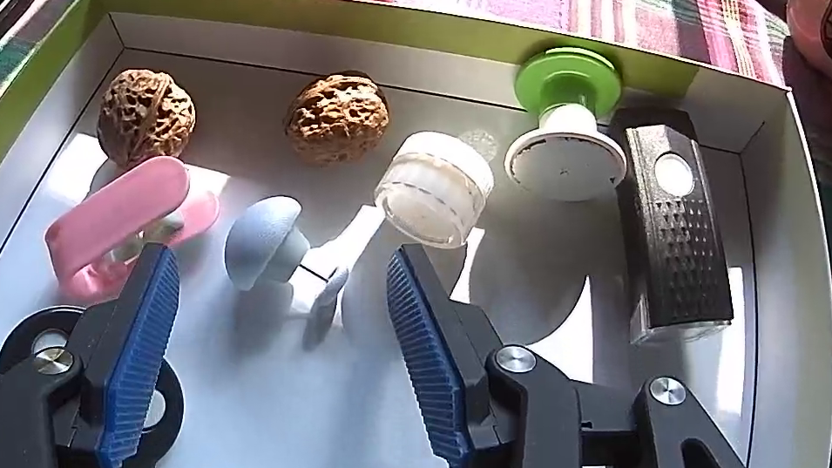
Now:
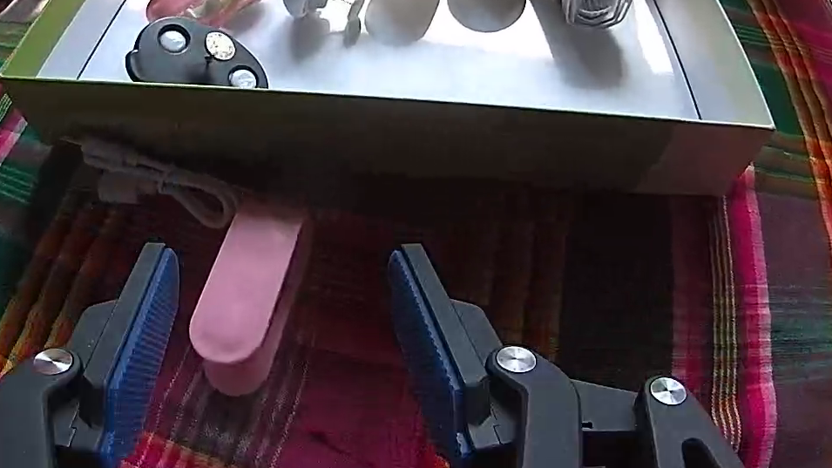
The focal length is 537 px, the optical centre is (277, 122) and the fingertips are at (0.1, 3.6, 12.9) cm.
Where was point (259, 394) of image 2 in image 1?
out of view
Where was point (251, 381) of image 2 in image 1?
out of view
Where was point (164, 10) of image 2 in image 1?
[62, 258]
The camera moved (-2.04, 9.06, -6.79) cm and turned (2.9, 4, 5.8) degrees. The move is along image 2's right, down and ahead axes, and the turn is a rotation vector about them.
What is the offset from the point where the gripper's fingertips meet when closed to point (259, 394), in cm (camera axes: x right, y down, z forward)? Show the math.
Match in image 1: out of view, so can't triangulate
Depth: about 12.3 cm
Right of the camera: about -0.5 cm
Down from the camera: about 6.9 cm
From the fingertips = (right, down, depth) - fingertips = (-0.5, 6.9, 12.3) - (0.1, 3.6, 12.9) = (-0.6, 3.3, -0.6) cm
Would closing now pinch that exact spot? no
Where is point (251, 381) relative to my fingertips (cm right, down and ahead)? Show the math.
Match in image 1: out of view, so can't triangulate
Depth: about 11.5 cm
Right of the camera: about -0.6 cm
Down from the camera: about 6.0 cm
From the fingertips = (right, down, depth) - fingertips = (-0.6, 6.0, 11.5) - (0.1, 3.6, 12.9) = (-0.7, 2.4, -1.4) cm
Would closing now pinch that exact spot? no
